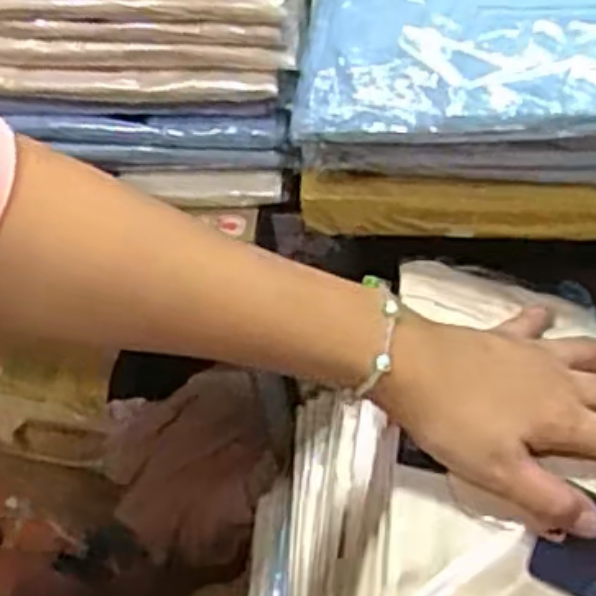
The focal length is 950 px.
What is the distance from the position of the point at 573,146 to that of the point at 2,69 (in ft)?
0.91

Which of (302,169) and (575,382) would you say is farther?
(302,169)

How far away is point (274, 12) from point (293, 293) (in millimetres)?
135

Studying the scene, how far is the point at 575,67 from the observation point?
433 millimetres

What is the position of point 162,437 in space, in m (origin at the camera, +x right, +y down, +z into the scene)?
(-0.122, 0.126, 0.891)

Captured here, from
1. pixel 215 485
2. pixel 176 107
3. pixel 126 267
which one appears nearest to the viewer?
pixel 126 267

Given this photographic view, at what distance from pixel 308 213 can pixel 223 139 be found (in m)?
0.06

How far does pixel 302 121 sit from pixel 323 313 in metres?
0.11

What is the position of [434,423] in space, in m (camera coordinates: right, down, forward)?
(0.059, 0.054, 0.415)

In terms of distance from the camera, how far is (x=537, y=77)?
436 mm

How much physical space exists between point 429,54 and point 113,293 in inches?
7.46

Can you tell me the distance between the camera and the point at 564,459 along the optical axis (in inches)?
17.83

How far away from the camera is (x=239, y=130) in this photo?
1.590 ft

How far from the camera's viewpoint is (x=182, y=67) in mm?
452

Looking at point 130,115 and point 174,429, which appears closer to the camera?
point 130,115

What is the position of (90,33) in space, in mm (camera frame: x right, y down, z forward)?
(-96, -123, 439)

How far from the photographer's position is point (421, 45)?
447 millimetres

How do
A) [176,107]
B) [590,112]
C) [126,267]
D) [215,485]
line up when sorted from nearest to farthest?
[126,267], [590,112], [176,107], [215,485]

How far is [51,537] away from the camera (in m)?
1.36

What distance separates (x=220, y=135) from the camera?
488 mm

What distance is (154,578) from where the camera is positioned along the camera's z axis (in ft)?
4.25

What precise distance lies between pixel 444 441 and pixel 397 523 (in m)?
0.04

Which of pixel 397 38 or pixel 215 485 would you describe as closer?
pixel 397 38
